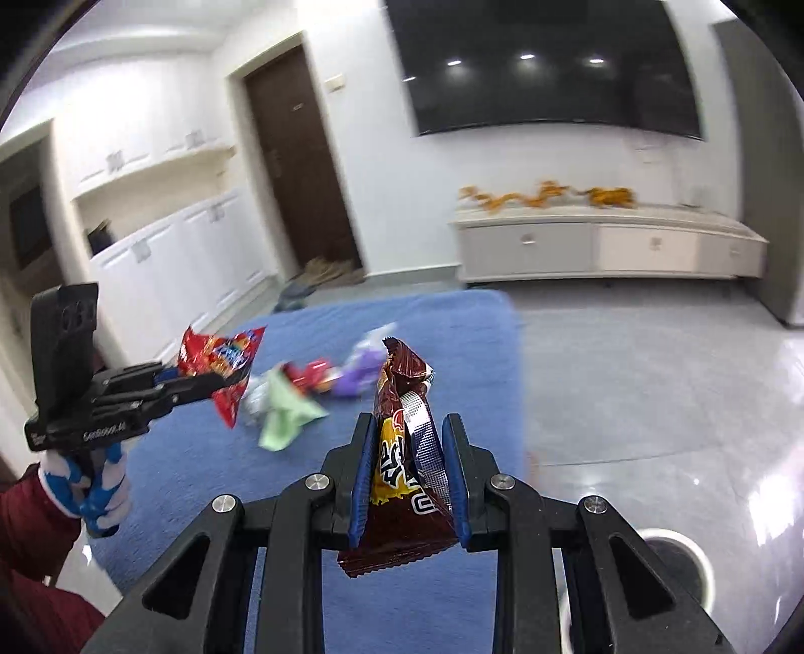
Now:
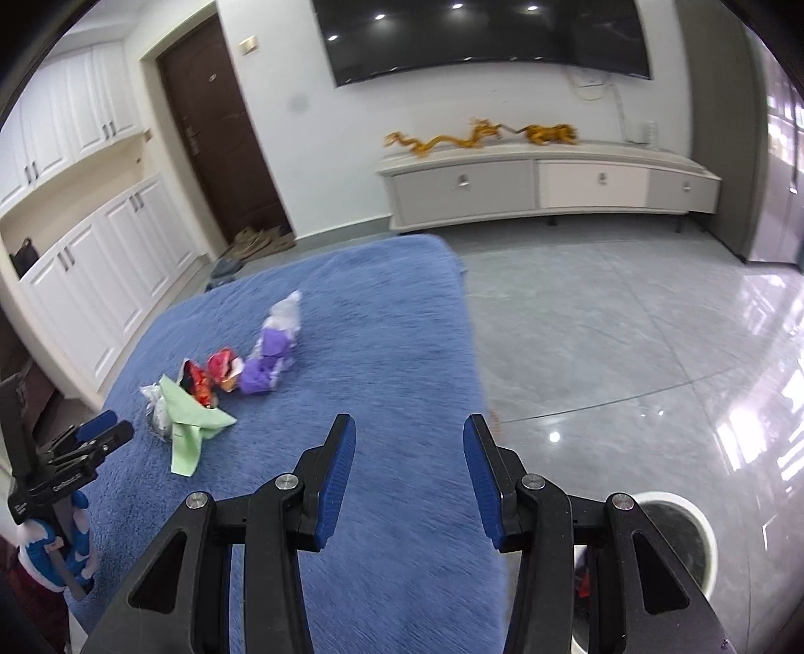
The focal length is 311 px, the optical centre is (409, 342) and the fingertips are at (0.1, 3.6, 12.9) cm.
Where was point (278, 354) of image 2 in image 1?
[370, 369]
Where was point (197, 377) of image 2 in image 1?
[295, 376]
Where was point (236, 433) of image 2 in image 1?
[325, 425]
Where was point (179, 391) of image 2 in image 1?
[282, 382]
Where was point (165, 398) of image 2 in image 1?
[269, 386]
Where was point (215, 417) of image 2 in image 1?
[309, 409]
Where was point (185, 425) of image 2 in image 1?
[284, 410]
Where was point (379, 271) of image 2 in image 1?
[451, 317]
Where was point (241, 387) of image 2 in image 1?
[334, 390]
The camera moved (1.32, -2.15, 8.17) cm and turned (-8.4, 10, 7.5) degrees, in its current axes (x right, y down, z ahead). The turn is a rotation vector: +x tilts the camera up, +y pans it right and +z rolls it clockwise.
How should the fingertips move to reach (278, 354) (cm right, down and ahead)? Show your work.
Match in image 1: (370, 369)
Lens distortion: too large to triangulate
Estimated depth ≈ 25.9 cm
Right of the camera ≈ -11.6 cm
Down from the camera ≈ 1.0 cm
Offset = (right, down, depth) - fingertips = (-11.6, 1.0, 25.9) - (0.1, 3.6, 12.9) = (-11.7, -2.6, 13.0) cm
Would the fingertips close on that exact spot? no
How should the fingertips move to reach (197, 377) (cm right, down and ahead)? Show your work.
Match in image 1: (295, 376)
Lens distortion: too large to triangulate
Estimated depth ≈ 26.0 cm
Right of the camera ≈ -21.4 cm
Down from the camera ≈ 3.5 cm
Offset = (right, down, depth) - fingertips = (-21.4, 3.5, 26.0) - (0.1, 3.6, 12.9) = (-21.5, -0.1, 13.1) cm
Would the fingertips close on that exact spot? no
